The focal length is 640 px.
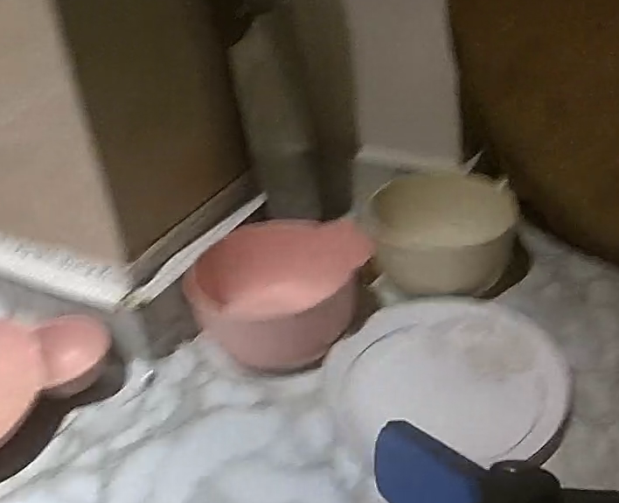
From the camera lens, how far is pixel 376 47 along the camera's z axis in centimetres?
53.0

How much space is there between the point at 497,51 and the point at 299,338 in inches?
9.95

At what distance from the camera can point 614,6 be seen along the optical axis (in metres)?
0.390

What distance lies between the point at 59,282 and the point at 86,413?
0.104 m

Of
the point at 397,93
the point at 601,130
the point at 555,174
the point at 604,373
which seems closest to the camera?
the point at 604,373

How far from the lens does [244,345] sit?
42.0 centimetres

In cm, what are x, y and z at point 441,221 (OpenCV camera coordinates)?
(11.2, -2.5, 54.5)

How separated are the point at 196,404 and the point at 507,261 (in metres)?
0.253

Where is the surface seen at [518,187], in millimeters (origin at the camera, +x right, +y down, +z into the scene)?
(173, -52, 516)

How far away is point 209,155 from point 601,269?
0.332 metres

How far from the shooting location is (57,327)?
45.7 cm

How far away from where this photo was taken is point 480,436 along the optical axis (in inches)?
14.78

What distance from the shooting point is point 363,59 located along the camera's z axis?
0.542 metres

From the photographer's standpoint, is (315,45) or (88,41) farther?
(315,45)

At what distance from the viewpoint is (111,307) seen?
0.435m

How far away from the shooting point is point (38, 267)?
48.0cm

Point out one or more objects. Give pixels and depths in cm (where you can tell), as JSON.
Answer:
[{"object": "small white plate", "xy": [454, 379], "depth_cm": 41.9}, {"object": "pink bowl", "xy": [270, 300]}]

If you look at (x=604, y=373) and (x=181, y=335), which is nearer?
(x=604, y=373)
